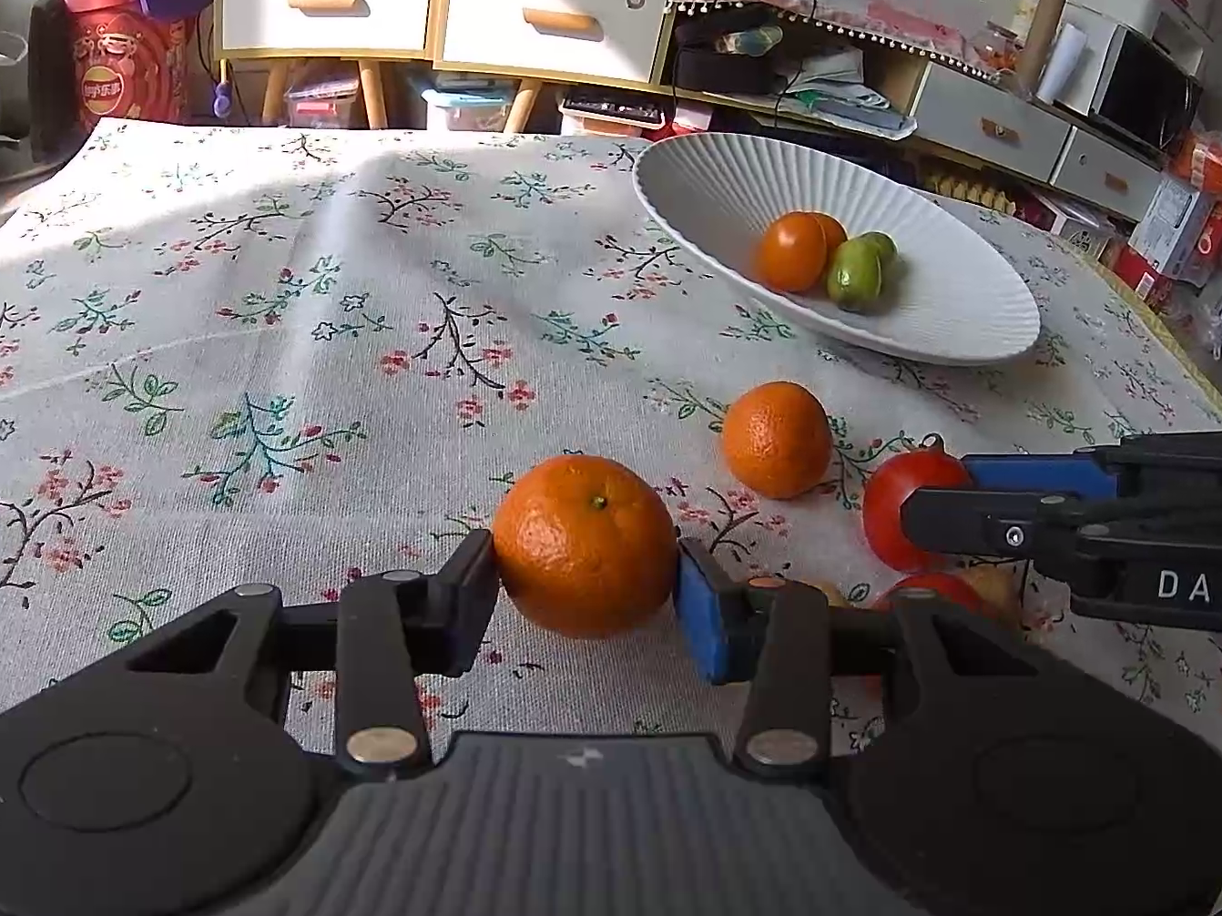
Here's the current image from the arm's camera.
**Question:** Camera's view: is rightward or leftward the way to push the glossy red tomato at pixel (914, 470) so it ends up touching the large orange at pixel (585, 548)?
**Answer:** Leftward.

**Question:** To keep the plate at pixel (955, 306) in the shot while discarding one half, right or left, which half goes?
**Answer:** Left.

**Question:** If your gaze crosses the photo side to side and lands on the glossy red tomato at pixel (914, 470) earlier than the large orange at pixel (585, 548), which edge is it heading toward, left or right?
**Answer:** Left.

